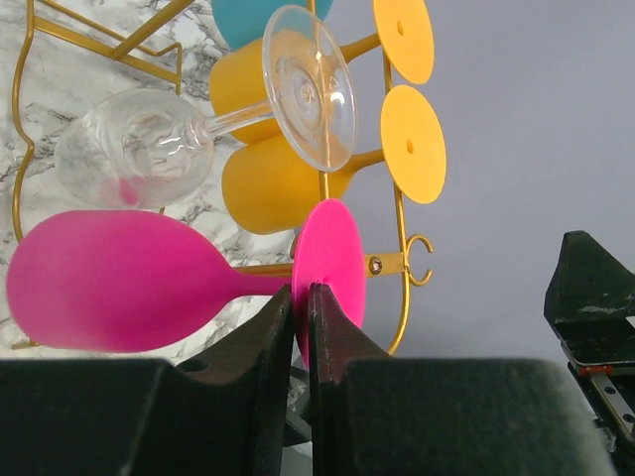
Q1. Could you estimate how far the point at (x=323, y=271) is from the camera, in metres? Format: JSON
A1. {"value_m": 0.161}

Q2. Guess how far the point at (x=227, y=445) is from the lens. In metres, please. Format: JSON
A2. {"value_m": 0.055}

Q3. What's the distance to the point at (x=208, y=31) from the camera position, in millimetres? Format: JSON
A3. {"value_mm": 566}

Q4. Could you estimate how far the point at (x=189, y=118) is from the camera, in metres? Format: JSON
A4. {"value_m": 0.219}

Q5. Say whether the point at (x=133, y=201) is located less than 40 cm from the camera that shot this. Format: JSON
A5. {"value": true}

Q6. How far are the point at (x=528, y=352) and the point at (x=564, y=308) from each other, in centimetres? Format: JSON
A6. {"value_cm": 41.3}

